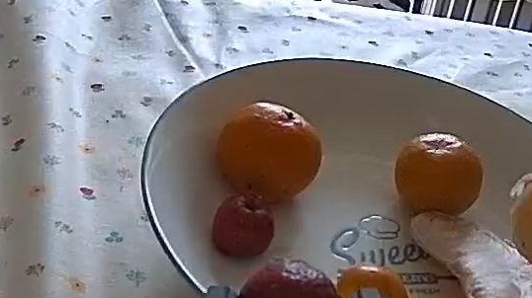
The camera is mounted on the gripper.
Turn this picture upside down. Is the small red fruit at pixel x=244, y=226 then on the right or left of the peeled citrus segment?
right
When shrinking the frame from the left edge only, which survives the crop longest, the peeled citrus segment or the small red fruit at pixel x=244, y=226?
the peeled citrus segment
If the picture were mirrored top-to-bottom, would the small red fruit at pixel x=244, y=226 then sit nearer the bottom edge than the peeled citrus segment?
yes
